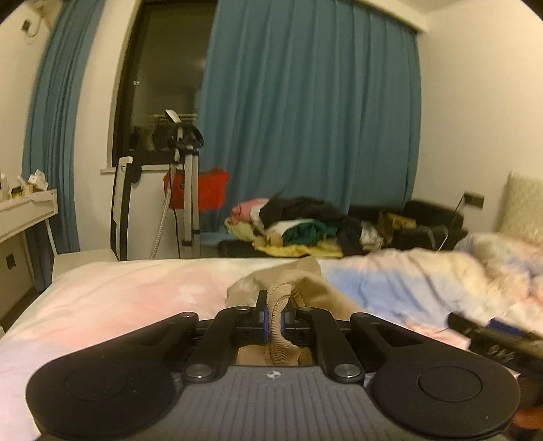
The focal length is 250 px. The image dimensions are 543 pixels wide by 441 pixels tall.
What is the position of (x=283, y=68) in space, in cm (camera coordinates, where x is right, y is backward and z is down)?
(5.6, -147.3, -112.9)

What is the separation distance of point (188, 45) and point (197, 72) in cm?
26.3

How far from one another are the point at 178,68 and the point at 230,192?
3.491ft

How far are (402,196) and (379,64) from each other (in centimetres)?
116.3

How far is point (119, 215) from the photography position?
3.420 feet

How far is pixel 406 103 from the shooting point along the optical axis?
5.744ft

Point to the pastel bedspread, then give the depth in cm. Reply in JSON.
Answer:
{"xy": [136, 292], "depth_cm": 45.5}

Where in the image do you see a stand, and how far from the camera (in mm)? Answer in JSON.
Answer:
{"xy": [187, 190], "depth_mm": 1060}

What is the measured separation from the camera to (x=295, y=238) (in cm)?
131.7

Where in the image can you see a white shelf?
[27,207]

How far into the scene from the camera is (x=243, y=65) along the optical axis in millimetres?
1406

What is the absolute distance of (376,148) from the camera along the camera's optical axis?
1.826m

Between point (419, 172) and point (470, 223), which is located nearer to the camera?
point (470, 223)

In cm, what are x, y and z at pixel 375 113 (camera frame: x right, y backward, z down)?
(79.3, -173.6, -95.3)

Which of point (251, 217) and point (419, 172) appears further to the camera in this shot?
point (419, 172)

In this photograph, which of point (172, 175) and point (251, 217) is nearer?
point (172, 175)

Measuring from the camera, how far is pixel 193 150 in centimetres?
103.9

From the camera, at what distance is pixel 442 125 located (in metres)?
1.591

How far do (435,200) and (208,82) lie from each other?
1.896m

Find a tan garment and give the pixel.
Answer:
[316,288]

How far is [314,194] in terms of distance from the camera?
5.878 feet
